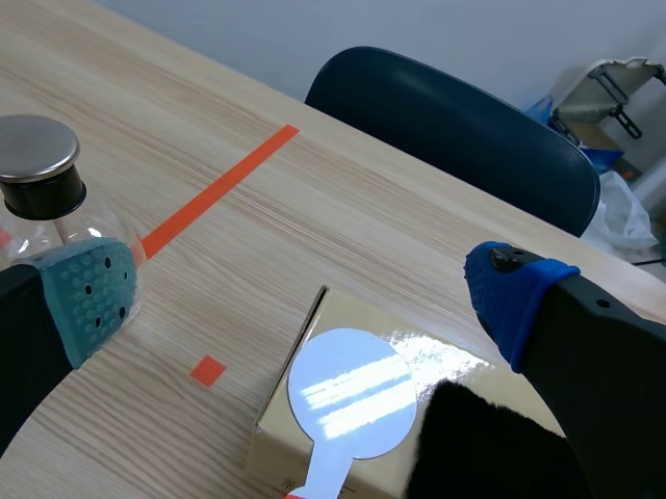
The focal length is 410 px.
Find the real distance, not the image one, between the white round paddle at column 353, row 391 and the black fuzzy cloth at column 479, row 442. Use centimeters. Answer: 7.1cm.
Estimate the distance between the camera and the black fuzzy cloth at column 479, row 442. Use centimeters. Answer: 21.3cm.
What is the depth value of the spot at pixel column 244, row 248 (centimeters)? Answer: 39.3cm.
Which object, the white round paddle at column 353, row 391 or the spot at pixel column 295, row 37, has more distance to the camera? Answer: The spot at pixel column 295, row 37.
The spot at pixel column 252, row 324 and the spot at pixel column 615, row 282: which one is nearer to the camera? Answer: The spot at pixel column 252, row 324.
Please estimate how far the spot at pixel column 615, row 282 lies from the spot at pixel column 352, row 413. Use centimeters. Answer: 43.4cm.
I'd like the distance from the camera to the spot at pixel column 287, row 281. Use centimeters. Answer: 38.0cm.
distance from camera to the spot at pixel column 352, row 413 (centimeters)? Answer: 20.9cm.
